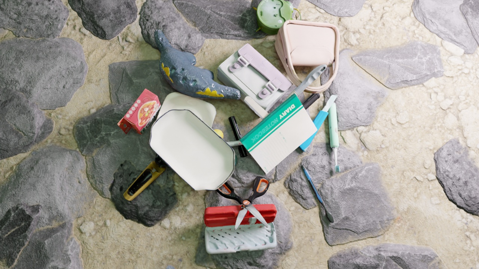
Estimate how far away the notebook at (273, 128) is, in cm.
100.5
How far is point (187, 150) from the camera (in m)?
0.959
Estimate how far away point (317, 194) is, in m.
1.022
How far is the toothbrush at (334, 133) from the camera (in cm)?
106.7
